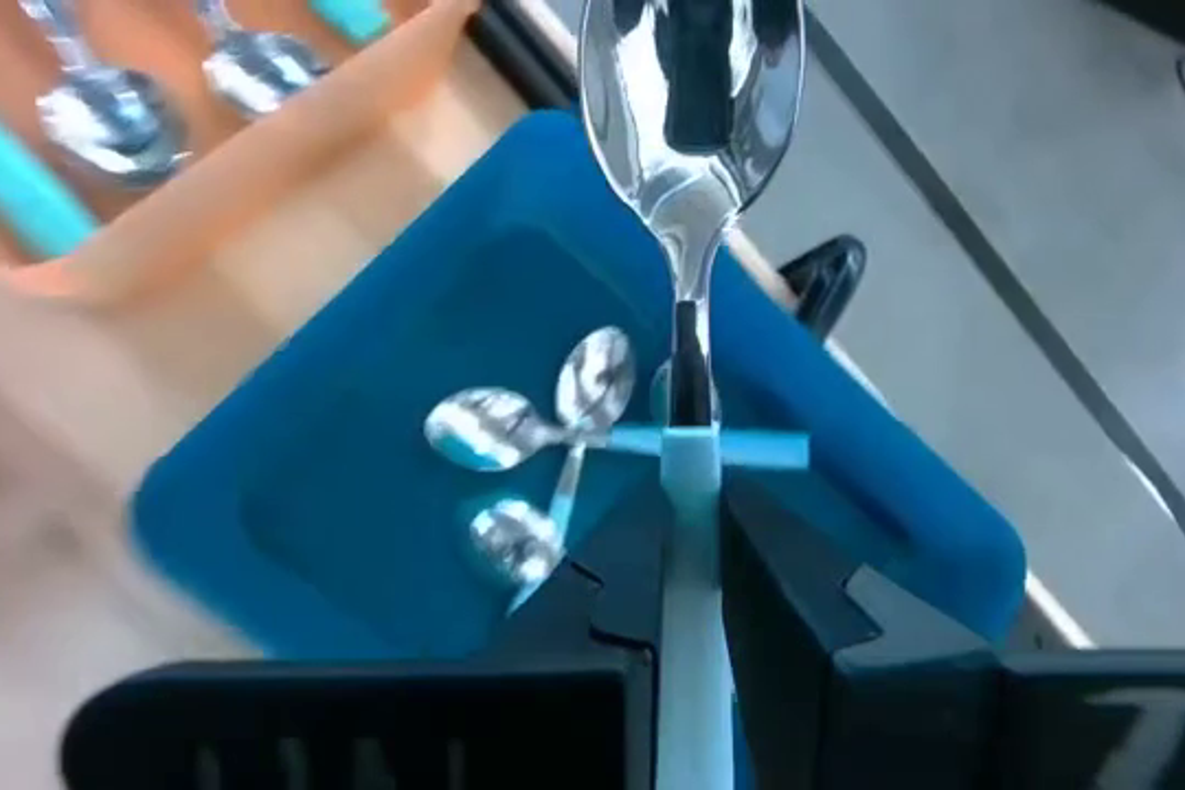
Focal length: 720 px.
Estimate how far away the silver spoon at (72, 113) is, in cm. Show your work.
Actual size ≈ 3.3 cm
Endpoints: (50, 139), (113, 68)
Size in pixels = √((113 - 50)² + (139 - 68)²) = 95 px
Distance from the camera = focal length · actual size / size in pixels = 720 · 3.3 / 95 = 25.0 cm
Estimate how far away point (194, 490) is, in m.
0.21
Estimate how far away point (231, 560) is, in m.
0.23
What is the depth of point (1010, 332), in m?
1.61
